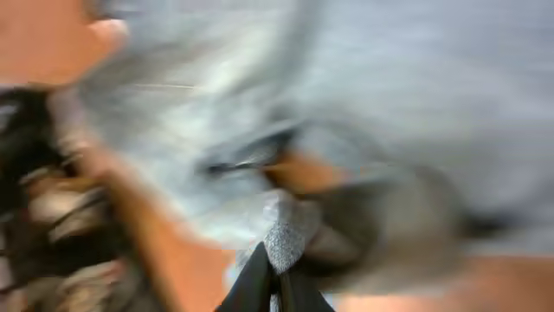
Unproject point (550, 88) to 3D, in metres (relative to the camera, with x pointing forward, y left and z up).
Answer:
(0.162, -0.160, 0.038)

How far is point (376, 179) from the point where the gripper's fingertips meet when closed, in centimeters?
15.2

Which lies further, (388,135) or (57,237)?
(57,237)

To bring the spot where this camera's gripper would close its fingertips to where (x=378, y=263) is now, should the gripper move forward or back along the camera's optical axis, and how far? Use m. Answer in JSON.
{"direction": "forward", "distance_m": 0.121}

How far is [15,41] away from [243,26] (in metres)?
0.615

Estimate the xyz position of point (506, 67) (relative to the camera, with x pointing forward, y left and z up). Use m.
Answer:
(0.174, -0.146, 0.055)

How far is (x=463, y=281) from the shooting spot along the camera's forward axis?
0.186m

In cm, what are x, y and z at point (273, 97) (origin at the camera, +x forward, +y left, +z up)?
(29.3, 0.1, 6.0)

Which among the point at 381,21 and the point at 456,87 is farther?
the point at 381,21

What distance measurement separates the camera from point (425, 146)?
7.95 inches

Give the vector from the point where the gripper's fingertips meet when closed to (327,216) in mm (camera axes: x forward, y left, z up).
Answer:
(138, -44, -16)

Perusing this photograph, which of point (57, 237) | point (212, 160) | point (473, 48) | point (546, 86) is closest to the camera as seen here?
point (546, 86)

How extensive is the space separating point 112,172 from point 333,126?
474 mm

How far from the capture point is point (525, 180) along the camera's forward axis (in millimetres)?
167

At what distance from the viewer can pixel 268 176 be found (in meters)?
0.287

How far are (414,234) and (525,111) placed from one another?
10.4cm

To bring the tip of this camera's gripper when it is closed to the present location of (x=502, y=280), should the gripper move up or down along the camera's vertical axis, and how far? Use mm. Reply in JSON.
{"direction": "down", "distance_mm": 43}

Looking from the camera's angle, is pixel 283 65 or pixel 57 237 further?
pixel 57 237

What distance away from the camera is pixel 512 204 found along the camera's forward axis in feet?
0.561

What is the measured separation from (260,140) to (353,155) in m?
0.102

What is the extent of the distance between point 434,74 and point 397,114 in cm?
3.7

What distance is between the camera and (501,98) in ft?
0.575

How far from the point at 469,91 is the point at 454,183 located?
6.2 cm

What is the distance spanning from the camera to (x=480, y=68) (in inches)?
7.18

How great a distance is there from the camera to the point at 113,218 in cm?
46.5

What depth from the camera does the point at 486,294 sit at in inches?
7.00

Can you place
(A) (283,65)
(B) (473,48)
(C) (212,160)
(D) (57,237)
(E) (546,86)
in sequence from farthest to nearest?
(D) (57,237) → (C) (212,160) → (A) (283,65) → (B) (473,48) → (E) (546,86)
